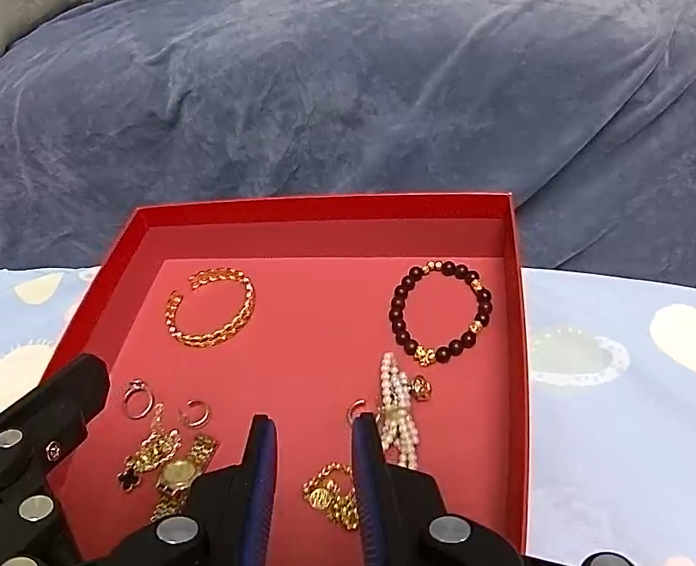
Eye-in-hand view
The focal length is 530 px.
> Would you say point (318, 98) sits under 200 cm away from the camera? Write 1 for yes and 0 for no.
1
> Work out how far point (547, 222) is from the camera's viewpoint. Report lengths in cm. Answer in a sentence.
The z-distance from the camera to point (547, 222) is 68.6 cm.
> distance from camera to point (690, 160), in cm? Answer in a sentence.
The distance between the lens and point (690, 160) is 59.4 cm.
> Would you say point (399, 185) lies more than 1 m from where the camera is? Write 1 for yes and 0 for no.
0
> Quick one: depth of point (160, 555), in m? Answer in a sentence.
The camera is separated from point (160, 555) by 0.068 m.
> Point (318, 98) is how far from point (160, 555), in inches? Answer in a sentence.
The actual distance between point (160, 555) and point (318, 98) is close to 26.4 in.
